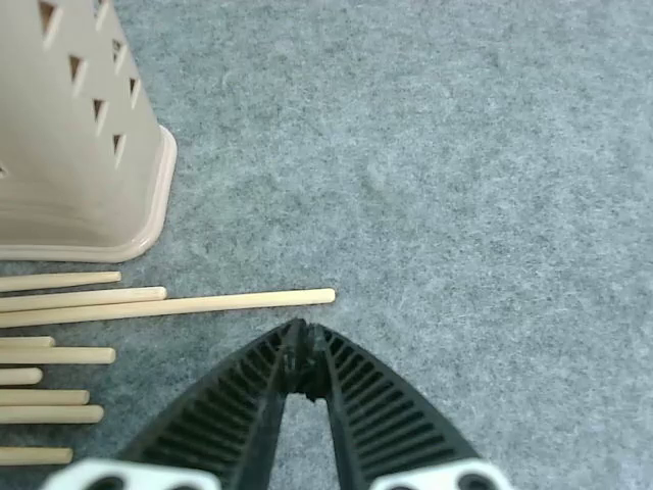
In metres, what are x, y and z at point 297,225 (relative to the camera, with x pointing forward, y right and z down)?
(0.198, -0.018, -0.009)

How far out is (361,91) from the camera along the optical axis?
239 millimetres

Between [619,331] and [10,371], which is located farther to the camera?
[619,331]

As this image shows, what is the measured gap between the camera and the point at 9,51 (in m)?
0.10

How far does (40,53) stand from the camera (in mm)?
112

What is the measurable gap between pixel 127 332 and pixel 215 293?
0.113ft

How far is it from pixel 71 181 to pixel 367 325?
113 millimetres

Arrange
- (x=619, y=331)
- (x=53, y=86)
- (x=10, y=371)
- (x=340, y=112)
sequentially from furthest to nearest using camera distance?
(x=340, y=112) → (x=619, y=331) → (x=10, y=371) → (x=53, y=86)

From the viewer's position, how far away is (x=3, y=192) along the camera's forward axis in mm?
145

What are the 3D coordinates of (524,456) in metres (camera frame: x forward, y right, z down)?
(0.160, 0.065, 0.073)

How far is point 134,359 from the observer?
0.17 meters

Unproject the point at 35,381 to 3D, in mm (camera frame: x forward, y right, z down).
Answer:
(159, -105, 47)

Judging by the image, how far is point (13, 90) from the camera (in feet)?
0.37

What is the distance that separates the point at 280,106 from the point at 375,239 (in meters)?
0.09

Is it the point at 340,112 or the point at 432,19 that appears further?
the point at 432,19

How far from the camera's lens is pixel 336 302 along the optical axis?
7.17 inches

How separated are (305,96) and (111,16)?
103mm

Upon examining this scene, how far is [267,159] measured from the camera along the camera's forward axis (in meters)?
0.21

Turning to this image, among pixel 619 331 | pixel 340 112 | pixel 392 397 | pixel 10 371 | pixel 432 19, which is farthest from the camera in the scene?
pixel 432 19

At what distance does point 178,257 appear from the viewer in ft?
0.61

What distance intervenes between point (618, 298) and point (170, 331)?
0.18 meters

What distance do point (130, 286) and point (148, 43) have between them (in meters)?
0.14

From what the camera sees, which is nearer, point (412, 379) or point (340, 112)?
point (412, 379)
